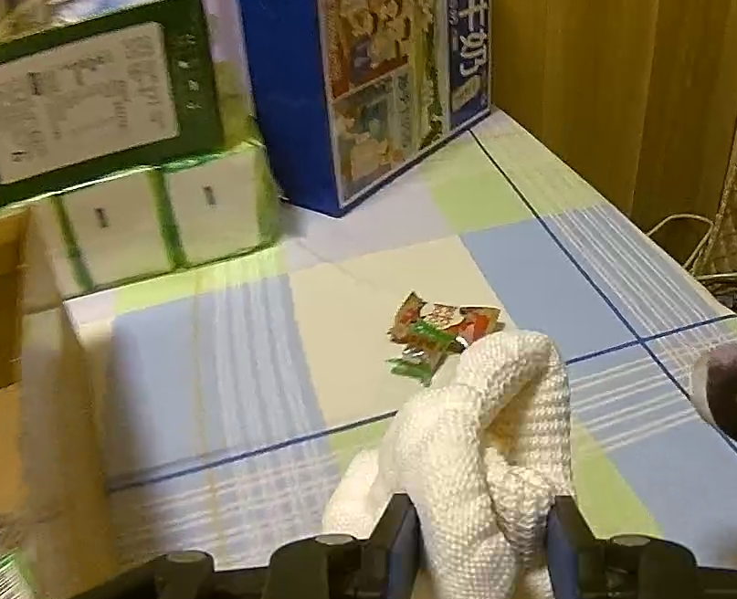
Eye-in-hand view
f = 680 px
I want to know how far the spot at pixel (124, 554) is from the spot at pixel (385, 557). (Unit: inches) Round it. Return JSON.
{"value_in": 12}
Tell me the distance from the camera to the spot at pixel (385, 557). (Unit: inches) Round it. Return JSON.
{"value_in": 4}
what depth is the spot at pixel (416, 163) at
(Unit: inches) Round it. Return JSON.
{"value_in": 27}
